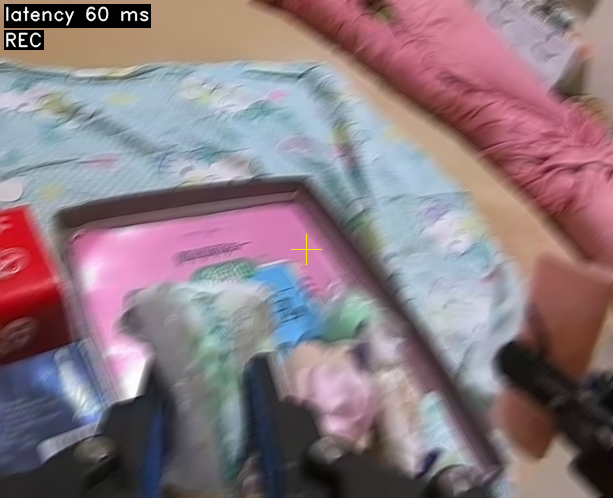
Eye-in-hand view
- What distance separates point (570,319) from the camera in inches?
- 6.5 in
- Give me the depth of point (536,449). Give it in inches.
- 6.9 in
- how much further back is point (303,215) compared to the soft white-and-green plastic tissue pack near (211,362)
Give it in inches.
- 11.7 in
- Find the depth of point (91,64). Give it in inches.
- 17.7 in
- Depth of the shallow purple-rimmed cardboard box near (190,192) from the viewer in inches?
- 12.6 in
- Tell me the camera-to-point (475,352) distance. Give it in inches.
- 13.4 in
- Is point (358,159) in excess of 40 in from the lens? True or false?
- false
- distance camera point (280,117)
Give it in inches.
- 20.3 in
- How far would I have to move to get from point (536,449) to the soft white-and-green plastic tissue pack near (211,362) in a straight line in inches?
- 7.0 in
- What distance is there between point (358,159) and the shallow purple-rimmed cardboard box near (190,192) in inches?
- 8.9 in
